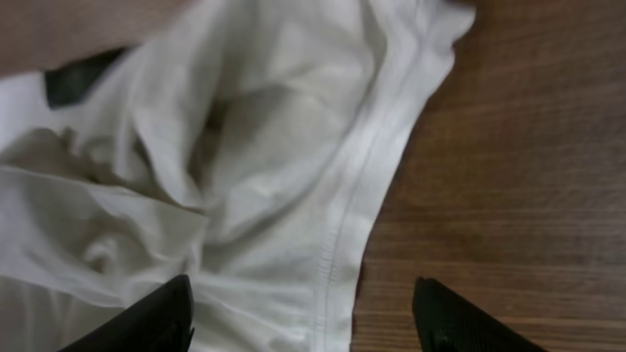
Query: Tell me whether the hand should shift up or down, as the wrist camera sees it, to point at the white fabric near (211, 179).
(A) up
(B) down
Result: (A)
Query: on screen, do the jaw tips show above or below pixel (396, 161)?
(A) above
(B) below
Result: (B)
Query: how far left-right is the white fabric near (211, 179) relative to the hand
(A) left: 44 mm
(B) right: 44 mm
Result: (A)
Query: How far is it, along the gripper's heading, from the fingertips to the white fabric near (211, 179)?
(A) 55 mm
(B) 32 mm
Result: (A)
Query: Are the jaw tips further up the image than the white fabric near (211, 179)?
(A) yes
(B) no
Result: (B)
